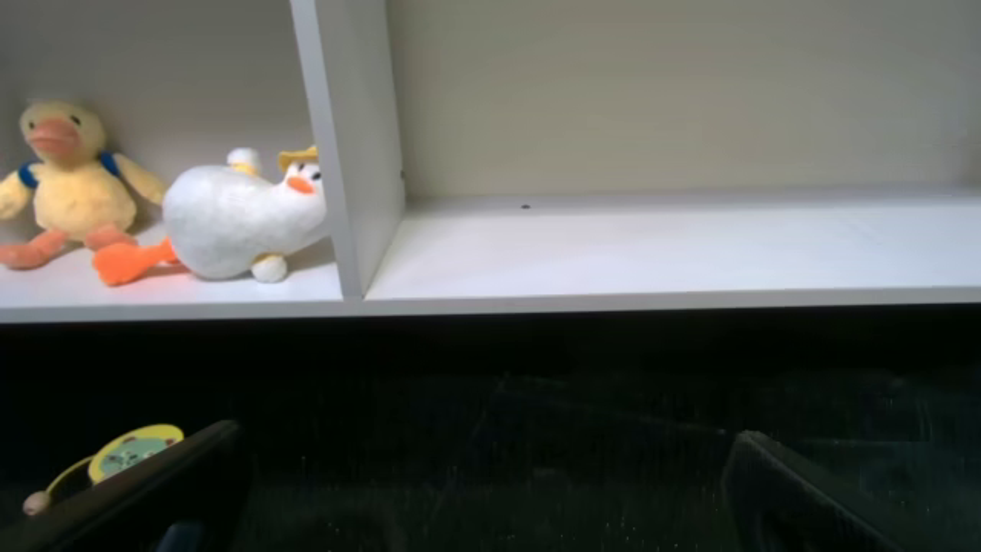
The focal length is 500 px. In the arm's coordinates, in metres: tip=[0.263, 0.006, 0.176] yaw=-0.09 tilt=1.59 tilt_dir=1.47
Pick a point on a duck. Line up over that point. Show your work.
Duck: at (63, 175)
Going straight down, the gripper lands: below the picture
Gap right in the picture ≈ -0.330 m
Gap up in the picture ≈ 0.296 m
Picture right, in the arm's axes = (cos(yaw), sin(yaw)) = (cos(-0.09), sin(-0.09)) = (0.996, -0.090)
Picture up, in the arm's axes = (-sin(yaw), cos(yaw)) = (0.090, 0.996)
Move = gap right · picture right + gap up · picture up = -0.330 · (0.996, -0.090) + 0.296 · (0.090, 0.996) = (-0.302, 0.325) m
New position = tip + move = (0.263, 0.006) + (-0.302, 0.325) = (-0.039, 0.331) m
Distance to move = √((-0.302)² + 0.325²) = 0.444 m
Lined up before the move (within 0.02 m)? 0.444 ≥ 0.02, so no
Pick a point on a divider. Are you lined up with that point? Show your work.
Divider: at (351, 146)
Going straight down, the gripper lands: below the picture
Gap right in the picture ≈ -0.088 m
Gap up in the picture ≈ 0.238 m
Picture right, in the arm's axes = (cos(yaw), sin(yaw)) = (cos(-0.09), sin(-0.09)) = (0.996, -0.090)
Picture up, in the arm's axes = (-sin(yaw), cos(yaw)) = (0.090, 0.996)
Move = gap right · picture right + gap up · picture up = -0.088 · (0.996, -0.090) + 0.238 · (0.090, 0.996) = (-0.066, 0.245) m
New position = tip + move = (0.263, 0.006) + (-0.066, 0.245) = (0.197, 0.251) m
Distance to move = √((-0.066)² + 0.245²) = 0.254 m
Lined up (within 0.02 m)? 0.254 ≥ 0.02, so no
